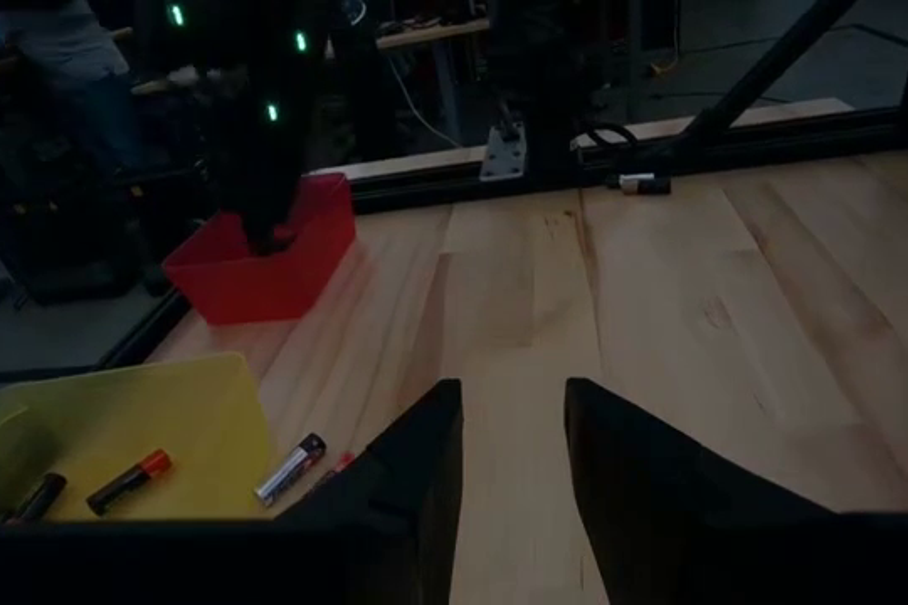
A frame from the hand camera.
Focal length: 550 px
Q: When adding a border on one side to centre the red bin located at 239,286, which side is left without a border, left or right?
A: right
Q: Hit the red bin located at 239,286 from its left side, as seen in the image: would it move toward the picture's middle?
A: yes
